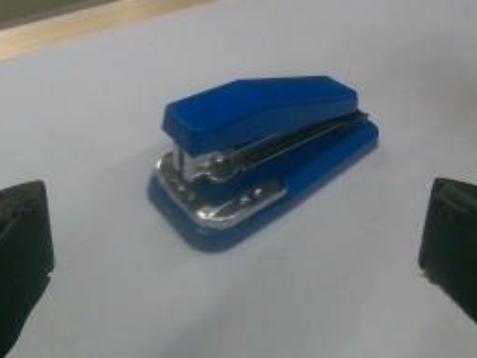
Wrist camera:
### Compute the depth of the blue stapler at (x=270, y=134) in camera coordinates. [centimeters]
approximately 18.2 cm

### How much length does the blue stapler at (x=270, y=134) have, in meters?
approximately 0.115 m

